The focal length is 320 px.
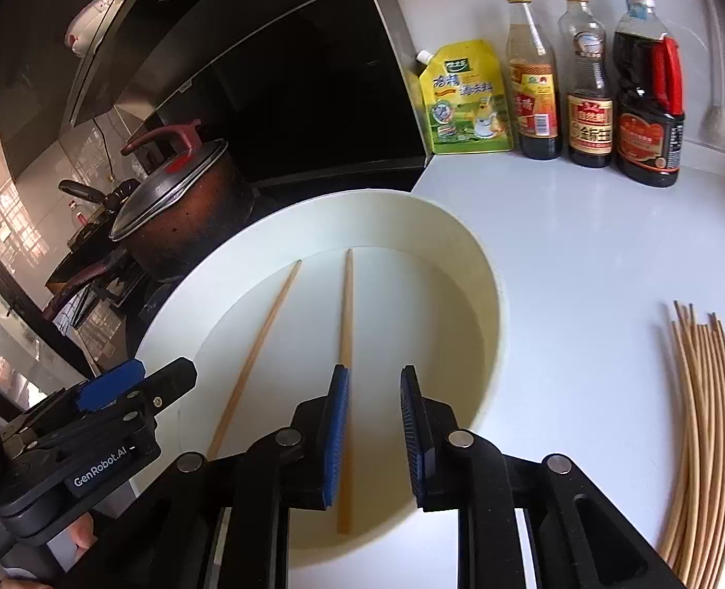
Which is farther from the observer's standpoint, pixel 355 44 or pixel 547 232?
pixel 355 44

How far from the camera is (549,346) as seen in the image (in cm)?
20.1

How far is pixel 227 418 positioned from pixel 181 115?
0.69m

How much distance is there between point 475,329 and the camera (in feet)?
0.67

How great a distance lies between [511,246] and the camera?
0.28 m

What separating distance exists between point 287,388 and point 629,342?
0.26 metres

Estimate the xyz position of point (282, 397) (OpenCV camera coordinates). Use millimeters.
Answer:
(-59, 75, 221)

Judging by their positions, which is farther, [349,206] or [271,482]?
[349,206]

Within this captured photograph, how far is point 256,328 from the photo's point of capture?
28.3 centimetres

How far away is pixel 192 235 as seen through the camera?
315 millimetres

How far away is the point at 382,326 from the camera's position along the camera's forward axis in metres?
0.23

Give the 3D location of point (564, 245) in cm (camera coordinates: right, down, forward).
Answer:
(18.9, -4.7, 25.6)

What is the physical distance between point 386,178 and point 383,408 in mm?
364

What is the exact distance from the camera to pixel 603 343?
0.18 meters

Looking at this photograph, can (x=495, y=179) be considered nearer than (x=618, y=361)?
No

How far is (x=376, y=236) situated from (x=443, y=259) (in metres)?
0.08

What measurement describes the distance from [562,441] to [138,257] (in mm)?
451

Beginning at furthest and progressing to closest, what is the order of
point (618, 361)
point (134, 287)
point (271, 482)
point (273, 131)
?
1. point (134, 287)
2. point (273, 131)
3. point (618, 361)
4. point (271, 482)

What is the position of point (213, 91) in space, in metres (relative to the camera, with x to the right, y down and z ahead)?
(-0.297, -0.401, 0.490)

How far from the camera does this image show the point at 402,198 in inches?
9.55

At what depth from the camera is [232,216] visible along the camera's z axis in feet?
1.14

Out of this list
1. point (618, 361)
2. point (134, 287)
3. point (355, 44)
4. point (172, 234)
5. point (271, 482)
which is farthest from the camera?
point (134, 287)

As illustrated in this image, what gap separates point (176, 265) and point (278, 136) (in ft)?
1.09
